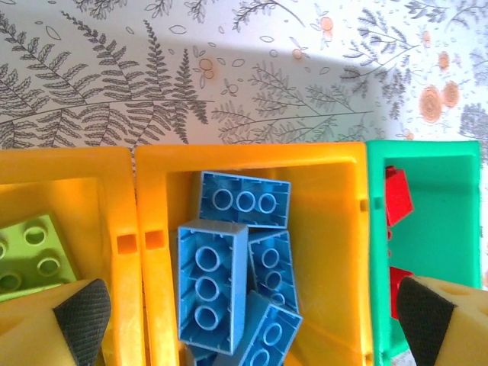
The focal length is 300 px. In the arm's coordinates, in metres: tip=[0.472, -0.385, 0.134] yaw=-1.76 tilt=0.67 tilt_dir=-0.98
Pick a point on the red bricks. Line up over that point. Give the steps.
Red bricks: at (397, 194)
Spot straight below the gripper: (184, 250)
Gap right in the image ≈ 0.178 m
Gap up in the image ≈ 0.025 m
Image right, in the arm's axes = (cos(yaw), sin(yaw)) = (cos(-1.76), sin(-1.76)) = (-0.188, -0.982)
Image up, in the arm's axes = (-sin(yaw), cos(yaw)) = (0.982, -0.188)
Move = gap right · image right + gap up · image up = 0.178 · (-0.188, -0.982) + 0.025 · (0.982, -0.188) = (-0.009, -0.179) m
New position = tip + move = (0.472, -0.385) + (-0.009, -0.179) = (0.463, -0.564) m
Length of the move = √((-0.009)² + (-0.179)²) = 0.179 m
Already lined up (within 0.02 m)? 0.179 ≥ 0.02, so no
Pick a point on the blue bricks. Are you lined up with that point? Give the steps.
Blue bricks: at (213, 287)
Spot straight below the gripper: (184, 250)
Gap right in the image ≈ 0.013 m
Gap up in the image ≈ -0.020 m
Image right, in the arm's axes = (cos(yaw), sin(yaw)) = (cos(-1.76), sin(-1.76)) = (-0.188, -0.982)
Image up, in the arm's axes = (-sin(yaw), cos(yaw)) = (0.982, -0.188)
Move = gap right · image right + gap up · image up = 0.013 · (-0.188, -0.982) + (-0.020) · (0.982, -0.188) = (-0.022, -0.009) m
New position = tip + move = (0.472, -0.385) + (-0.022, -0.009) = (0.450, -0.394) m
Length of the move = √((-0.022)² + (-0.009)²) = 0.024 m
Lined up (within 0.02 m)? 0.024 ≥ 0.02, so no
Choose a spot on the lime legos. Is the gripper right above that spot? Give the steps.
Lime legos: at (31, 255)
Spot straight below the gripper: (184, 250)
Gap right in the image ≈ -0.069 m
Gap up in the image ≈ 0.002 m
Image right, in the arm's axes = (cos(yaw), sin(yaw)) = (cos(-1.76), sin(-1.76)) = (-0.188, -0.982)
Image up, in the arm's axes = (-sin(yaw), cos(yaw)) = (0.982, -0.188)
Move = gap right · image right + gap up · image up = -0.069 · (-0.188, -0.982) + 0.002 · (0.982, -0.188) = (0.015, 0.067) m
New position = tip + move = (0.472, -0.385) + (0.015, 0.067) = (0.487, -0.318) m
Length of the move = √(0.015² + 0.067²) = 0.069 m
Lined up (within 0.02 m)? 0.069 ≥ 0.02, so no
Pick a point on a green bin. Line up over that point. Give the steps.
Green bin: at (427, 149)
Spot straight below the gripper: (184, 250)
Gap right in the image ≈ 0.144 m
Gap up in the image ≈ 0.055 m
Image right, in the arm's axes = (cos(yaw), sin(yaw)) = (cos(-1.76), sin(-1.76)) = (-0.188, -0.982)
Image up, in the arm's axes = (-sin(yaw), cos(yaw)) = (0.982, -0.188)
Move = gap right · image right + gap up · image up = 0.144 · (-0.188, -0.982) + 0.055 · (0.982, -0.188) = (0.027, -0.152) m
New position = tip + move = (0.472, -0.385) + (0.027, -0.152) = (0.499, -0.537) m
Length of the move = √(0.027² + (-0.152)²) = 0.154 m
Already lined up (within 0.02 m)? 0.154 ≥ 0.02, so no
